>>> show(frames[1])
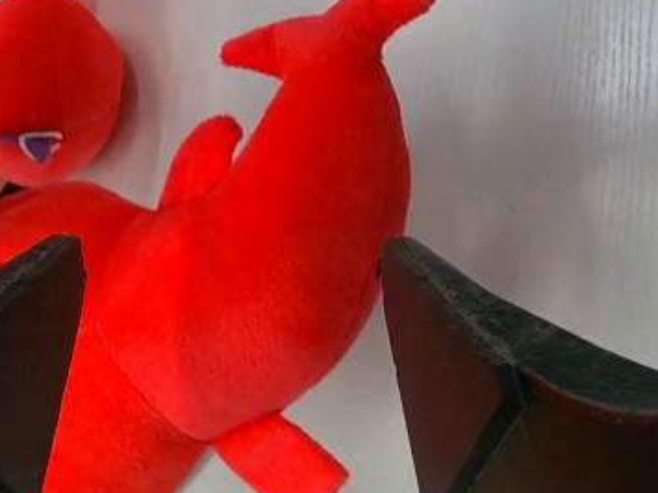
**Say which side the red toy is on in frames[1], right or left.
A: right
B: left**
B

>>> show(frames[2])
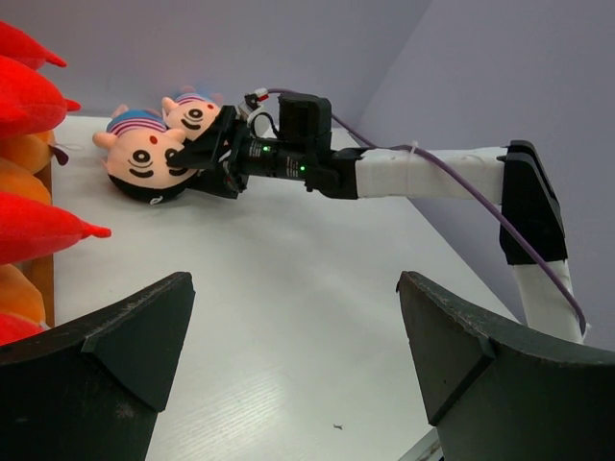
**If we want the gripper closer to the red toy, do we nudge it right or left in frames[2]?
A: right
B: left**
B

